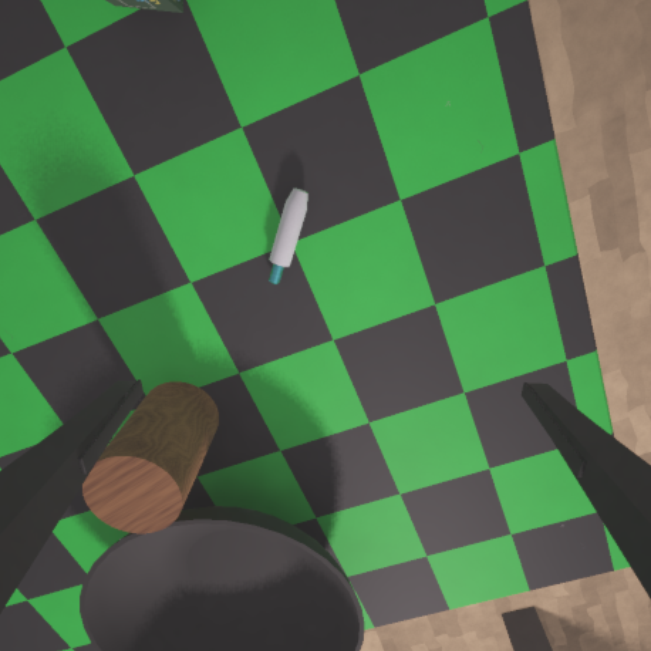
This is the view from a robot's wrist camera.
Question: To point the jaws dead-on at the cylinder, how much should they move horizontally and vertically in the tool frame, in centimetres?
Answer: left 7.8, then down 7.2

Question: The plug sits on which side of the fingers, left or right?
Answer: left

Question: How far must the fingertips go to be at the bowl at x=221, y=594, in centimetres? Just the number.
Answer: 27.1

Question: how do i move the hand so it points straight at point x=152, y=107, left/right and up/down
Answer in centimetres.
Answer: left 8.1, then up 6.9

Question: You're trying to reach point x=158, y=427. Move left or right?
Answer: left

